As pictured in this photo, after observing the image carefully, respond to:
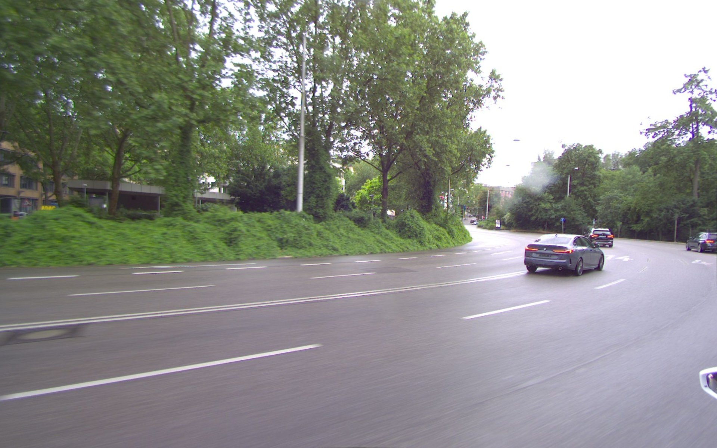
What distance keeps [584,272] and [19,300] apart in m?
15.2

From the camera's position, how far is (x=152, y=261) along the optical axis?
15.6 m

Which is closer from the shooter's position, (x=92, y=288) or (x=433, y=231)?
(x=92, y=288)

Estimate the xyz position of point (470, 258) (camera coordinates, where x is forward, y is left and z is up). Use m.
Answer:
(18.32, -5.45, -1.51)

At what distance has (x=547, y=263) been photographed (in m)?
12.2

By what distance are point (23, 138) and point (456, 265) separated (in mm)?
57166

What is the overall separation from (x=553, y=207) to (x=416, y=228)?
59007 millimetres

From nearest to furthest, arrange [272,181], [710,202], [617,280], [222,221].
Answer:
[617,280], [222,221], [272,181], [710,202]

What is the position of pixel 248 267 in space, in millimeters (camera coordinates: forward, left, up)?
(13500, 4149, -1431)

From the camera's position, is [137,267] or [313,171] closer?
[137,267]

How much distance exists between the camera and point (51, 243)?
14476mm

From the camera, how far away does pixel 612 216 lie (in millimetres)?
63100

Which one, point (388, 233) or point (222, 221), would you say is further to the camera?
point (388, 233)

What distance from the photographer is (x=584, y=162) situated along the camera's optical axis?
261ft

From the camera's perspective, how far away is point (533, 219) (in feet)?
259

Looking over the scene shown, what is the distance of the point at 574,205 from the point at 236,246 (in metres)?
74.0

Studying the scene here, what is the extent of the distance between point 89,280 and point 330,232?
14217 millimetres

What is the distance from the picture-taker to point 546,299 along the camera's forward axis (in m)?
8.00

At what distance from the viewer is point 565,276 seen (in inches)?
470

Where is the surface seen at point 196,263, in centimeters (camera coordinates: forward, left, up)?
(1471, 657, -139)

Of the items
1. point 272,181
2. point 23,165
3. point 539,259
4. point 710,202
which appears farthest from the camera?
point 710,202

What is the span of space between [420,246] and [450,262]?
1184 centimetres

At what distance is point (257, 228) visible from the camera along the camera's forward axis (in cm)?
2006
